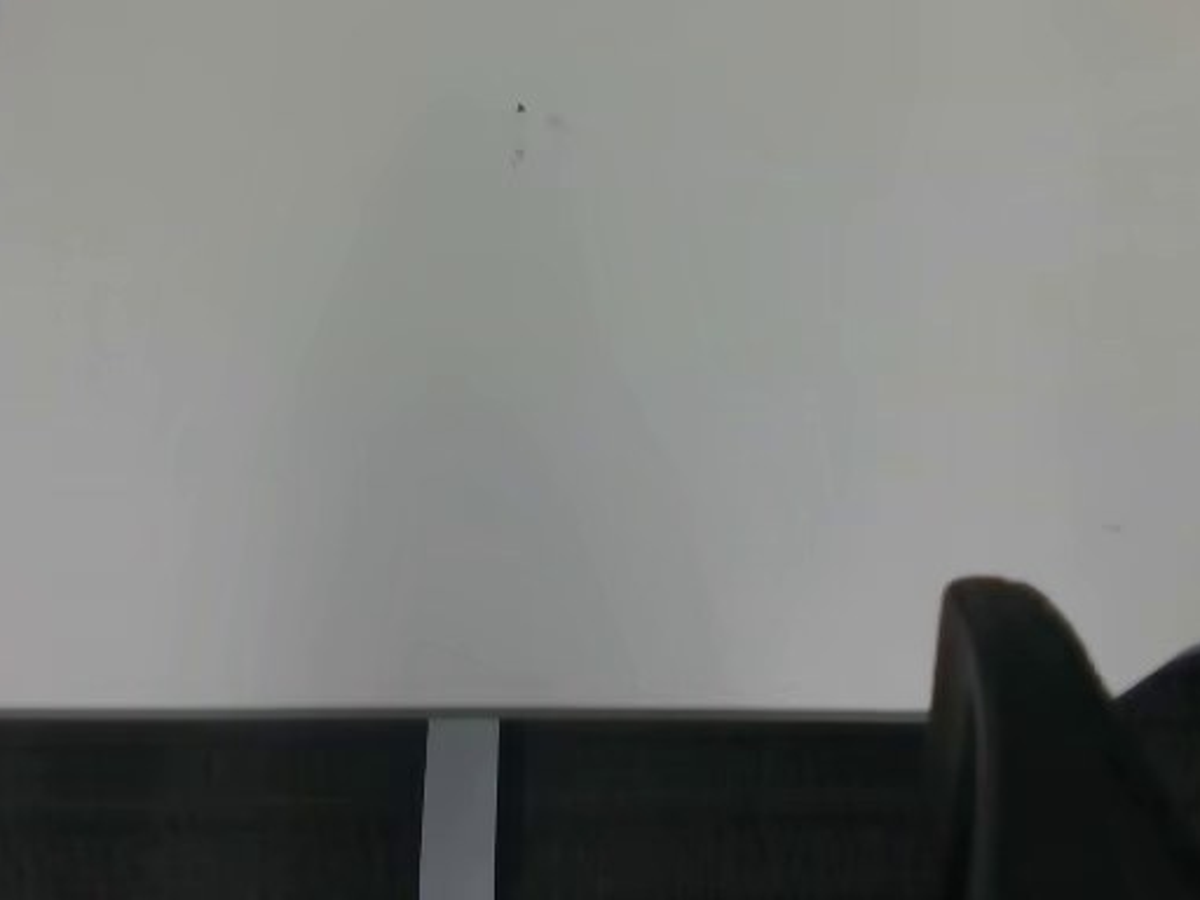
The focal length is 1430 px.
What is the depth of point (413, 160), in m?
0.552
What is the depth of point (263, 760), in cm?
128.7
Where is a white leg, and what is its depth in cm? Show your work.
Position in the image: (460, 816)
Edge pixels: (422, 808), (495, 810)
Size in pixels = √((495 - 422)² + (810 - 808)²) = 73 px
Physical size ≈ 6.3 cm
Depth = focal length · physical size / size in pixels = 1430 · 6.3 / 73 = 123.4 cm
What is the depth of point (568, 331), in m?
0.519
